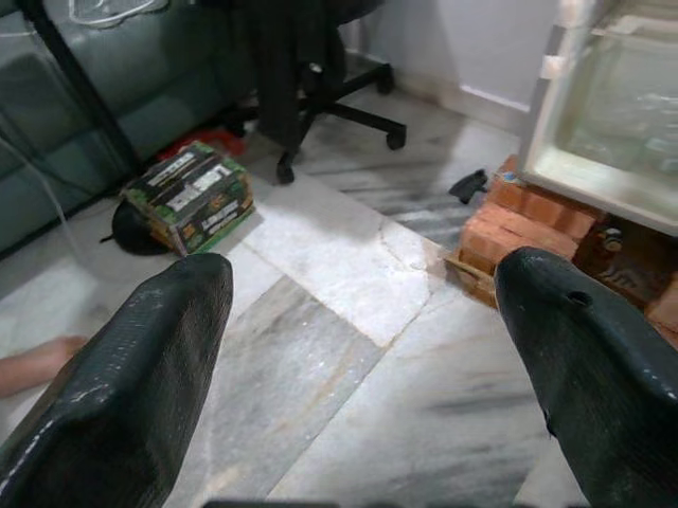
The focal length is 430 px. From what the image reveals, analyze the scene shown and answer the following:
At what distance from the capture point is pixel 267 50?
0.852 metres

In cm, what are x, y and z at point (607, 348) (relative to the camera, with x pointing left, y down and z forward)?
(-3.9, 1.4, 6.3)

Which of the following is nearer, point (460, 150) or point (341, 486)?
point (341, 486)

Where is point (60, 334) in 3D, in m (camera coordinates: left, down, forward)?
(0.614, 0.177, 0.935)

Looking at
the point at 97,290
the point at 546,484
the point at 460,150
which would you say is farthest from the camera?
the point at 460,150

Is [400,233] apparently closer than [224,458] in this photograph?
No

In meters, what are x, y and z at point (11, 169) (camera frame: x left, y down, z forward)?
(0.734, -0.186, 0.951)

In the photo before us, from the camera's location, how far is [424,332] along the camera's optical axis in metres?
0.855

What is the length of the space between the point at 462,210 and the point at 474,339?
1.128 ft

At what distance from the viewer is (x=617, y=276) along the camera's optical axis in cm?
86.8

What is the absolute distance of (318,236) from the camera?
1.039 meters

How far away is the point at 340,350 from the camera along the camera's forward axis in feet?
2.786

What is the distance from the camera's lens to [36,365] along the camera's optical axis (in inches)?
33.53

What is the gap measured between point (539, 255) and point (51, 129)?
115.9 cm

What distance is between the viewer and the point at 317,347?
859 mm

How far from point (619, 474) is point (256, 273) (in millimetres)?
955

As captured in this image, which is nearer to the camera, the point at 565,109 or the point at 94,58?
the point at 565,109

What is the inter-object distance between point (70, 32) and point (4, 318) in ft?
2.153

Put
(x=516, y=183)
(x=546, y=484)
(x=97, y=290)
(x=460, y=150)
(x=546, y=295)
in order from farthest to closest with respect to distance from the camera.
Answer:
(x=460, y=150), (x=97, y=290), (x=516, y=183), (x=546, y=484), (x=546, y=295)

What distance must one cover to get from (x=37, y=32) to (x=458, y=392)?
100.9 centimetres

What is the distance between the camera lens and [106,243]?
3.607ft

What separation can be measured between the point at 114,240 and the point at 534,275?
1.196 meters

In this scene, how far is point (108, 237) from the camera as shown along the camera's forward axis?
3.660 ft
